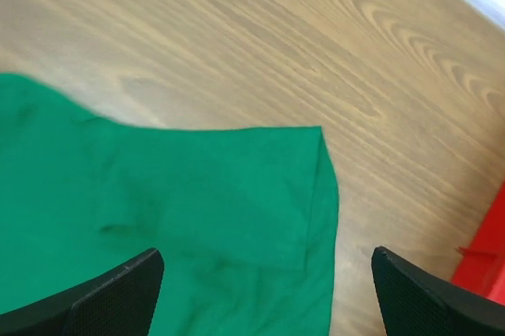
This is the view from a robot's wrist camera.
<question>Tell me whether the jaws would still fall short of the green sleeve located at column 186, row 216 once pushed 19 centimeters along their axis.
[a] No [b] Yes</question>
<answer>a</answer>
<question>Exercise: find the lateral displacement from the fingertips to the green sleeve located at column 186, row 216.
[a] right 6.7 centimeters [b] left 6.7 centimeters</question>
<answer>b</answer>
